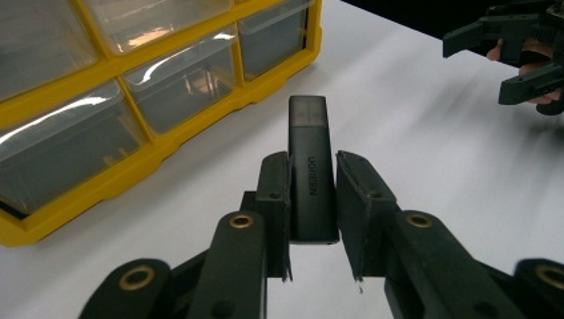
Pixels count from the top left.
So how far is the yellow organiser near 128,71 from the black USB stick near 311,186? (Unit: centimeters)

20.1 cm.

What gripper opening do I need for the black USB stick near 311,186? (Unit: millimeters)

13 mm.

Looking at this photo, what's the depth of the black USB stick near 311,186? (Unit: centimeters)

9.2 cm.

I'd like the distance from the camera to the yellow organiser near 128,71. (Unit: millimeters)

224 mm.

